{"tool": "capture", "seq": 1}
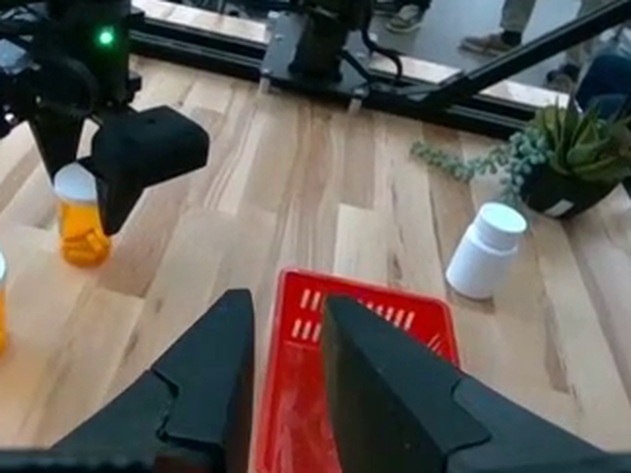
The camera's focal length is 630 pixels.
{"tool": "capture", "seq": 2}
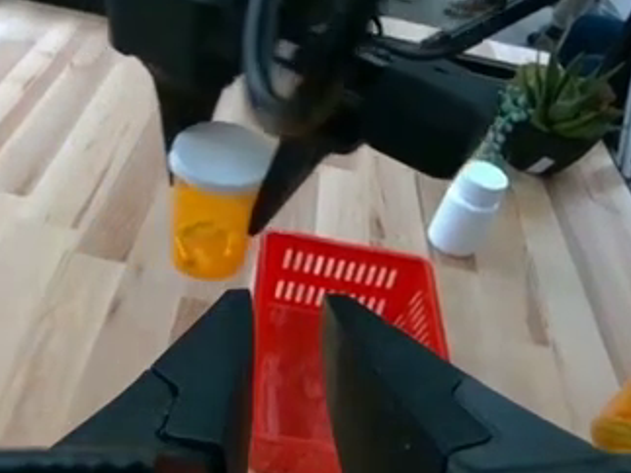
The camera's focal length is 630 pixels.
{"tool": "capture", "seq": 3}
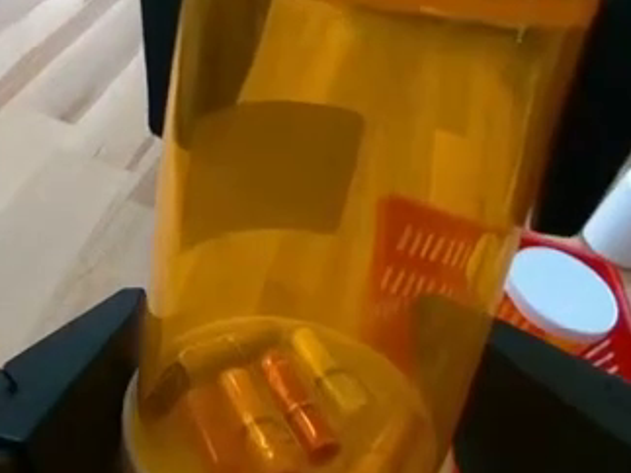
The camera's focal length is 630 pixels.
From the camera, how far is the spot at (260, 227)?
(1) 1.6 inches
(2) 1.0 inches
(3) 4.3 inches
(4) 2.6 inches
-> (4)
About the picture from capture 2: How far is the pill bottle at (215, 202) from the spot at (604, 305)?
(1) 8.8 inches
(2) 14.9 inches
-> (2)
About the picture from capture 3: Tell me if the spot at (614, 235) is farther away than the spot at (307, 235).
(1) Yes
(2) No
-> (1)
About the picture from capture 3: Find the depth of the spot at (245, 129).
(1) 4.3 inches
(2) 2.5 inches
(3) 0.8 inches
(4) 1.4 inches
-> (2)
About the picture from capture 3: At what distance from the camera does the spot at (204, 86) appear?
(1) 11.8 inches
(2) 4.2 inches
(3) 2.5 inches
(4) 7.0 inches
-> (3)
